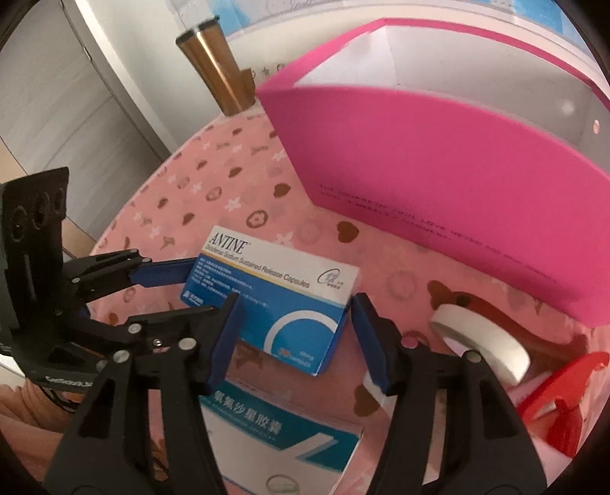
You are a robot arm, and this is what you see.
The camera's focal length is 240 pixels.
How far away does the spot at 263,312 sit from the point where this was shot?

12.1 cm

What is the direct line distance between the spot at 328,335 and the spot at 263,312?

3.7 cm

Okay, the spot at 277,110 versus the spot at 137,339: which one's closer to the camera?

the spot at 137,339

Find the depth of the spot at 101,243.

28.9 cm

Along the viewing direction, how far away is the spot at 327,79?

15.2 cm

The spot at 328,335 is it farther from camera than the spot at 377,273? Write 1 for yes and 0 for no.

0

